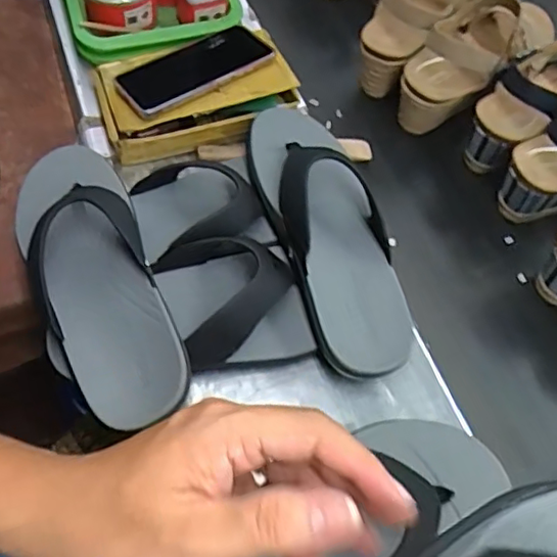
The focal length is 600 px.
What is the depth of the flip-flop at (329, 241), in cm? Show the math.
Endpoints: (278, 106), (386, 374)
Real size ≈ 26.1 cm
Size in pixels = √((386 − 278)² + (374 − 106)²) = 289 px
Depth = focal length × real size ÷ size in pixels = 600 × 26.1 ÷ 289 = 54.2 cm
